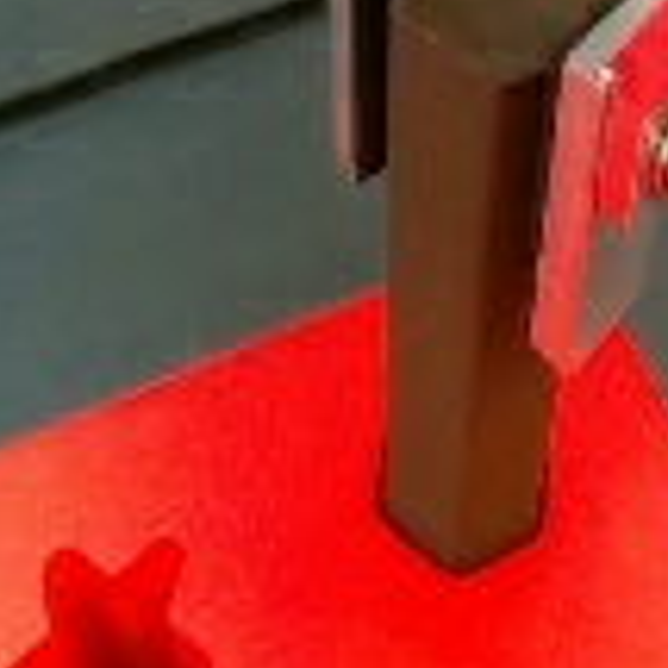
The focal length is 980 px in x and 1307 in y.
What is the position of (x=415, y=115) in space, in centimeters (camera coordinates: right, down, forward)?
(1.1, -2.2, 13.1)

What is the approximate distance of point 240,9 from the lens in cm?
34.9

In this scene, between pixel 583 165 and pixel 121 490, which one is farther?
pixel 121 490

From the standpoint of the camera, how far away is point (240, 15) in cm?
34.9

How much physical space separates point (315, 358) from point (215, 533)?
0.04m

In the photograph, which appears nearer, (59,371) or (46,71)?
(59,371)

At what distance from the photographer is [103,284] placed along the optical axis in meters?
0.29

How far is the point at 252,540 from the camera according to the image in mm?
185

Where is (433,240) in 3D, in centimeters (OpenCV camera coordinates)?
(1.4, -1.0, 13.8)

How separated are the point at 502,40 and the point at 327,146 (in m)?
0.20

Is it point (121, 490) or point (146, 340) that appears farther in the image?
point (146, 340)

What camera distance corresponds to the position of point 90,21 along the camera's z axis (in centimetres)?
33.7

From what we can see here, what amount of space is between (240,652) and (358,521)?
0.094 ft

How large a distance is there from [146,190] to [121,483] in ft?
0.44

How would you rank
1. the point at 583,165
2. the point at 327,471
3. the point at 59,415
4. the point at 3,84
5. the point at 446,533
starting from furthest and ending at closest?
1. the point at 3,84
2. the point at 59,415
3. the point at 327,471
4. the point at 446,533
5. the point at 583,165

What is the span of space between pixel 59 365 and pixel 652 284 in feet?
0.55

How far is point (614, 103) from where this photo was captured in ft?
0.36

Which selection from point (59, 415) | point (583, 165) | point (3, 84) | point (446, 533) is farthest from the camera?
point (3, 84)

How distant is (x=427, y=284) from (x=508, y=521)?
45mm

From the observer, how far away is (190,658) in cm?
17.8

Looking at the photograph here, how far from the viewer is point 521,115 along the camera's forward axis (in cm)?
12.1

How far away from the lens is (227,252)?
29.7 cm

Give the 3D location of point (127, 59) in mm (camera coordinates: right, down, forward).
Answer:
(-69, -70, 345)
